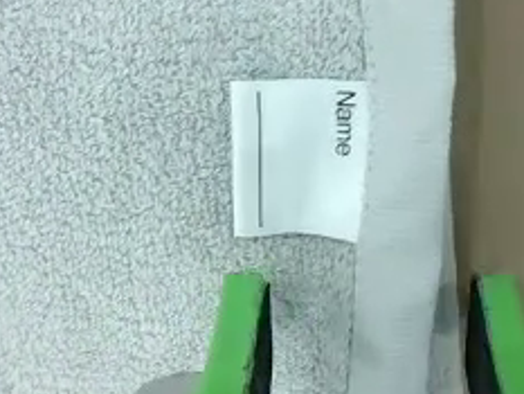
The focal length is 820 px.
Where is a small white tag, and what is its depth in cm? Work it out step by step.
Position in the image: (300, 131)
Edges: (299, 79), (299, 233)
Span in pixels = 233 - 79 = 154 px
Physical span ~ 3.1 cm
Distance from the camera = focal length * physical span / span in pixels = 820 * 3.1 / 154 = 16.5 cm
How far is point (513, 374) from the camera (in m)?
0.109
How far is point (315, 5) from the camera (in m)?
0.153
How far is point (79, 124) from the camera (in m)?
0.166
